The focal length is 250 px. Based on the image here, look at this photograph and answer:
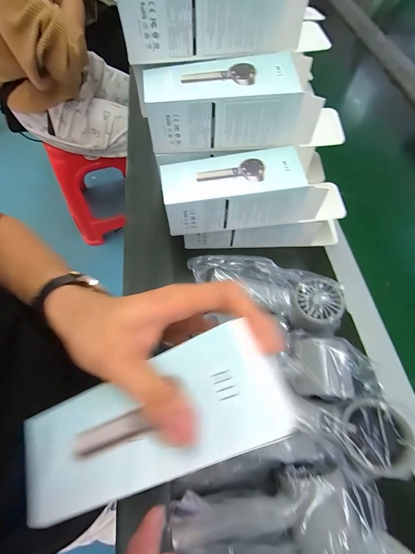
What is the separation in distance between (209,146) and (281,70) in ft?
0.337

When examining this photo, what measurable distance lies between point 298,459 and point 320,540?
0.169ft

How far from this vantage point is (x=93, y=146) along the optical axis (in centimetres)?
80.4

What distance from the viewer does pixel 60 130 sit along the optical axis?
0.767 m

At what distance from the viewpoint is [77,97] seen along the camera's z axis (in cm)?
77.0

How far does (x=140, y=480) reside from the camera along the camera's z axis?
0.127 metres

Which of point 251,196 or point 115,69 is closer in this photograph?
point 251,196

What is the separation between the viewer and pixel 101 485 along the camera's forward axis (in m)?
0.134

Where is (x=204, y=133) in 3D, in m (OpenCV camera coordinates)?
(-0.003, -0.161, 0.277)

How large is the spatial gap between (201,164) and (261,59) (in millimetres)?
123

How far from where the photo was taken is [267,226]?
32.2cm

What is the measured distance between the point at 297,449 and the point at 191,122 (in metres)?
0.342

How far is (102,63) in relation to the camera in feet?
2.922

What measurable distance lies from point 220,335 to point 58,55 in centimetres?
77.0

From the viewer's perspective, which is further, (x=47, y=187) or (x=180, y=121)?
(x=47, y=187)

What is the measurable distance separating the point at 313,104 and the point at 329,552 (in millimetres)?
396

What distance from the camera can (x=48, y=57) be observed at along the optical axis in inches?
22.48

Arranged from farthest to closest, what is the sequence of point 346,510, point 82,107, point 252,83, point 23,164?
point 23,164 > point 82,107 > point 252,83 > point 346,510

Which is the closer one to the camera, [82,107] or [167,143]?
[167,143]

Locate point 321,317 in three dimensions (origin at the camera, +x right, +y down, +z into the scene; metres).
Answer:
(0.124, 0.044, 0.267)

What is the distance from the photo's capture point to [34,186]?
175.2cm

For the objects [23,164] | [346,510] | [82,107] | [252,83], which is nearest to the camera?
[346,510]

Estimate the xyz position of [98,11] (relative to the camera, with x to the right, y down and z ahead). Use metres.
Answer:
(-0.321, -0.778, 0.724)
